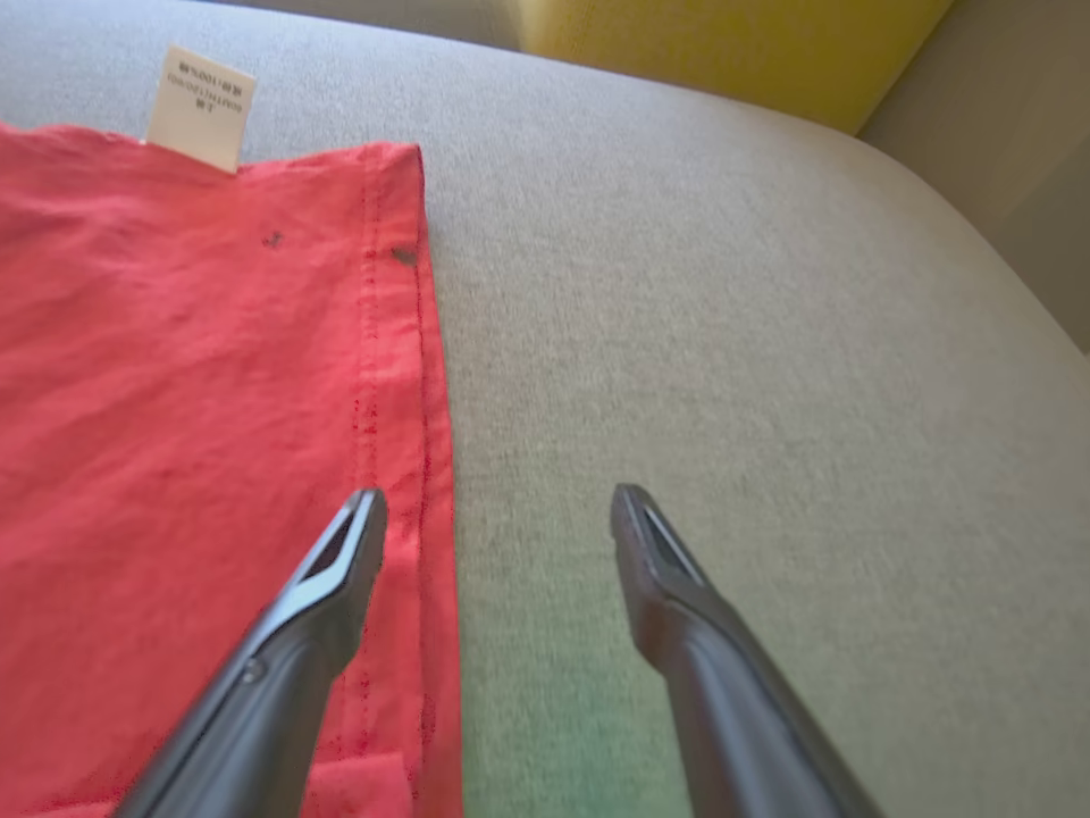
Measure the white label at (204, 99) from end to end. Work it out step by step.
Actual size ≈ 2.8 cm
Edges: (190, 156), (214, 63)
Apparent size = √((214 - 190)² + (156 - 63)²) = 96 px
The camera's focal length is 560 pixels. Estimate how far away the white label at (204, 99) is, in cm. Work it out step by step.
Distance from the camera = focal length × actual size / apparent size = 560 × 2.8 / 96 = 16.3 cm
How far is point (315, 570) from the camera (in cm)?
8.4
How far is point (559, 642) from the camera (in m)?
0.132
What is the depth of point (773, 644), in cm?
14.2
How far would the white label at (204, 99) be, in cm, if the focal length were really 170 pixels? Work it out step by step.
Distance from the camera = focal length × actual size / apparent size = 170 × 2.8 / 96 = 5.0 cm
